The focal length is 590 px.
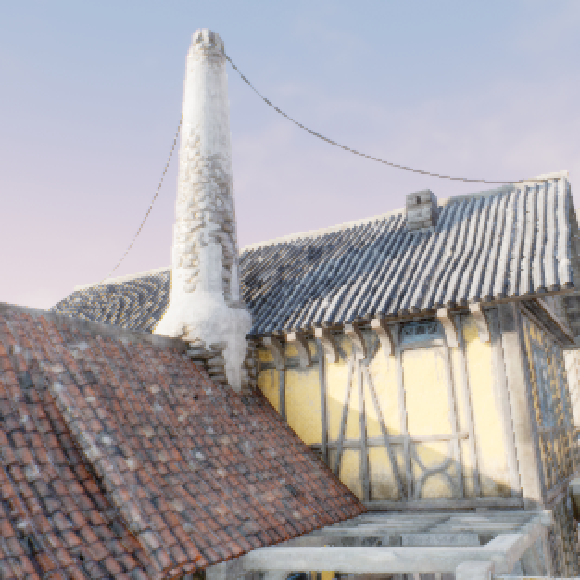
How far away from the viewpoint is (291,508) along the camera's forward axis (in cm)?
788

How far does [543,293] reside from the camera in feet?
26.2

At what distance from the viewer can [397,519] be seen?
8.09 metres

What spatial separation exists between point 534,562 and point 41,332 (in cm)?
669

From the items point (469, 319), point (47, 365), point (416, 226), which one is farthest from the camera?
point (416, 226)

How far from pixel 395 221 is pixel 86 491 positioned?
28.0ft

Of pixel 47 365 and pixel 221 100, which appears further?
pixel 221 100

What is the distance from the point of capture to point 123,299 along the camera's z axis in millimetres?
15424

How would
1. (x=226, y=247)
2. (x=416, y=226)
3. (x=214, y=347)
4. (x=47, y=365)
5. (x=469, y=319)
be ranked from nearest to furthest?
(x=47, y=365), (x=469, y=319), (x=214, y=347), (x=226, y=247), (x=416, y=226)

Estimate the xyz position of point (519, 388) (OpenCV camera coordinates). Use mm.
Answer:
(3353, 1427, 8264)

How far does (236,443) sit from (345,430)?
1.91 meters

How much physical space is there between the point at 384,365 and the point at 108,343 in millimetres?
4127

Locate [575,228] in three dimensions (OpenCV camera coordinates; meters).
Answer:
(6.08, -1.30, 11.87)

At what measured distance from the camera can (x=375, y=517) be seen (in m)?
8.49

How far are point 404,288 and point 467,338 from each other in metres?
1.35

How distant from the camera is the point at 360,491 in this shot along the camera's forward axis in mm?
9297

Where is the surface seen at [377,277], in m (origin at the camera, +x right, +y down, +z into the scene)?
(1.60, -0.23, 10.52)

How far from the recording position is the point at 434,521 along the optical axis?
761 centimetres

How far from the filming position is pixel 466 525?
708 cm

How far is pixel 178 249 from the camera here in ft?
35.6

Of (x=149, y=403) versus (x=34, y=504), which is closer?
(x=34, y=504)

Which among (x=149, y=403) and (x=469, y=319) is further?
(x=469, y=319)

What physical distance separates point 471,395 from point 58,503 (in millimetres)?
5626
